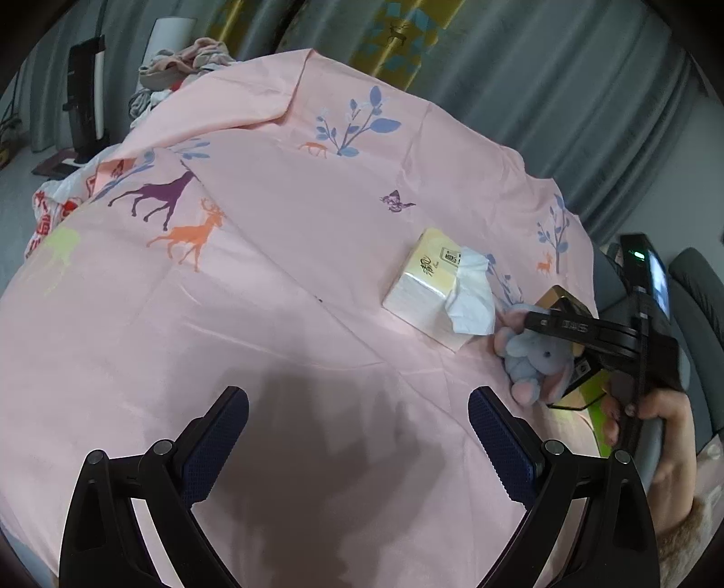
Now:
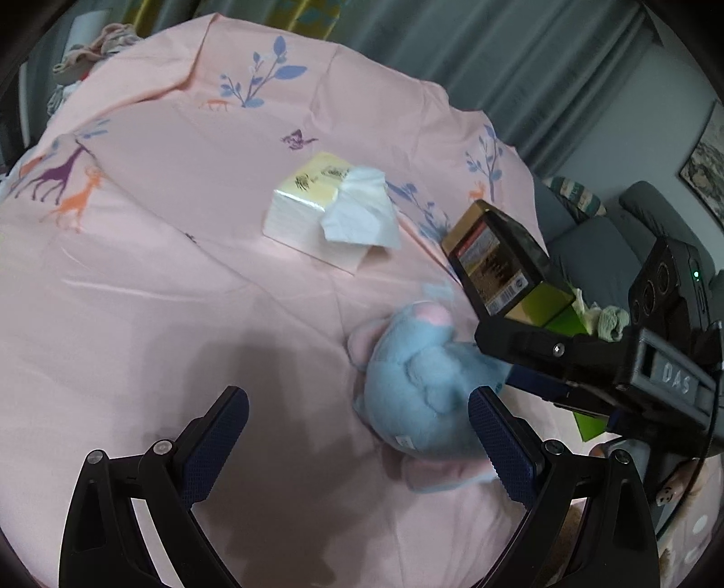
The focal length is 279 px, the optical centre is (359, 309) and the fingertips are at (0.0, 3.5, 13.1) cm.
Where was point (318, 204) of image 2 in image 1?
[441, 291]
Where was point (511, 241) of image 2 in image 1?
[580, 329]
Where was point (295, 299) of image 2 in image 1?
[414, 374]
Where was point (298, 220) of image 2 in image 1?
[420, 301]
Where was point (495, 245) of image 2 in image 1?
[567, 331]
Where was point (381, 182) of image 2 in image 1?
[484, 268]
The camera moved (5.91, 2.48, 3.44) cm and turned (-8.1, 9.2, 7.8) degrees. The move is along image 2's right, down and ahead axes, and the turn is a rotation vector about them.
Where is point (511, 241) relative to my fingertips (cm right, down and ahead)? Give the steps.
In image 1: (580, 329)
Lens distortion: too large to triangulate
Depth by eye ≈ 26.7 cm
Right of the camera ≈ 16.7 cm
Down from the camera ≈ -7.4 cm
Offset = (right, down, depth) - fingertips = (16.7, -7.4, 26.7) - (0.0, 3.5, 13.1) = (16.7, -10.9, 13.6) cm
Would the fingertips close on that exact spot? no
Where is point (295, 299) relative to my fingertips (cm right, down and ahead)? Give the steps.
In image 1: (414, 374)
Lens distortion: small
With the camera's turn undone = (414, 374) rotated by (8.1, -9.2, -7.8) degrees = (373, 328)
Disparity in x = 373 - 295 = 78 px
Pixels from centre = 373 - 359 = 14 px
Depth = (focal length · move right - pixels from centre · move ahead) / disparity = (279 · 5.91 - 14 · 3.44) / 78 = (1648.89 - 48.16) / 78 = 1600.73 / 78 = 20.5 cm
Right of the camera = (x - centre x) · depth / focal length = (295 - 359) · 20.5 / 279 = -4.7 cm
Down from the camera = (y - centre y) · depth / focal length = (299 - 309) · 20.5 / 279 = -0.7 cm
Offset = (right, down, depth) - fingertips = (-4.7, -0.7, 20.5) - (0.0, 3.5, 13.1) = (-4.7, -4.2, 7.4) cm
Would the fingertips close on that exact spot? no
